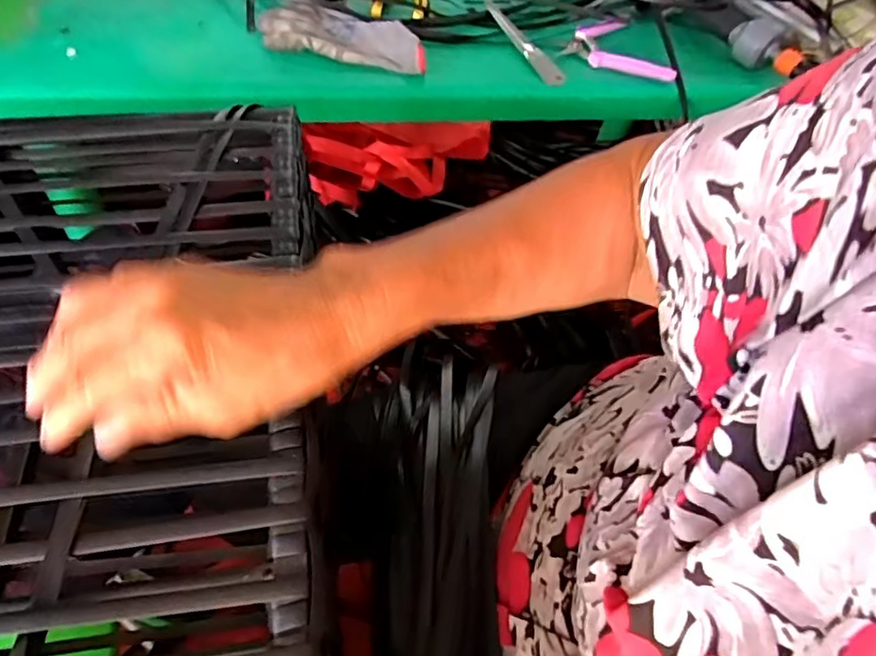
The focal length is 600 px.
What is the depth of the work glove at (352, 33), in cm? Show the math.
Edges: (258, 21), (424, 53)
Real size ~ 19.4 cm
Size in the image = sqrt((424 - 258)**2 + (53 - 21)**2) = 169 px
Depth = focal length * real size / size in the image = 600 * 19.4 / 169 = 68.9 cm
